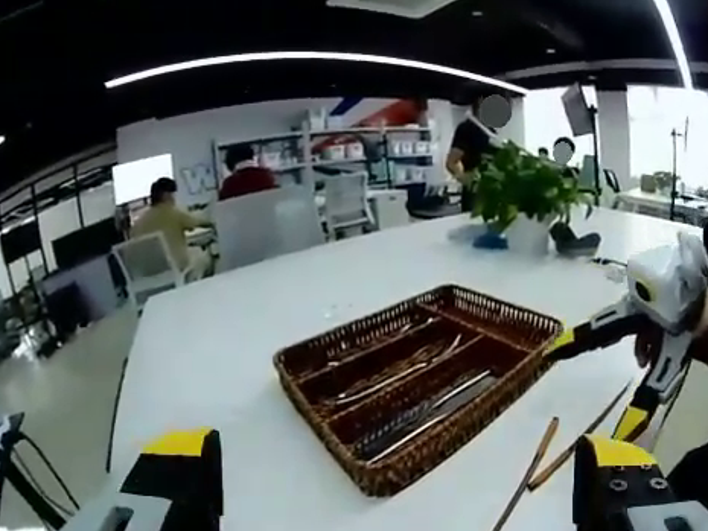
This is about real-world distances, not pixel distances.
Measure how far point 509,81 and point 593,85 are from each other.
My estimate is 147.5 centimetres.
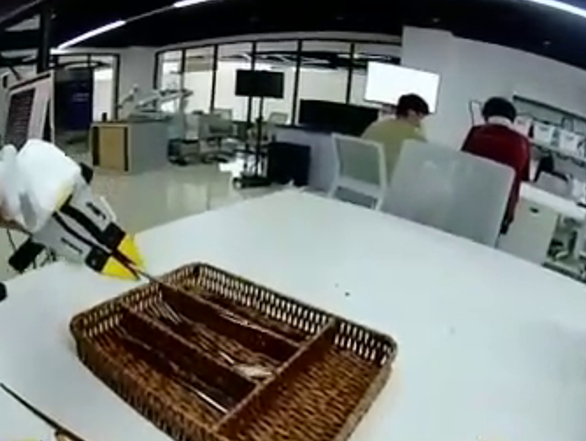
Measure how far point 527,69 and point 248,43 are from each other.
My estimate is 415.7 centimetres.
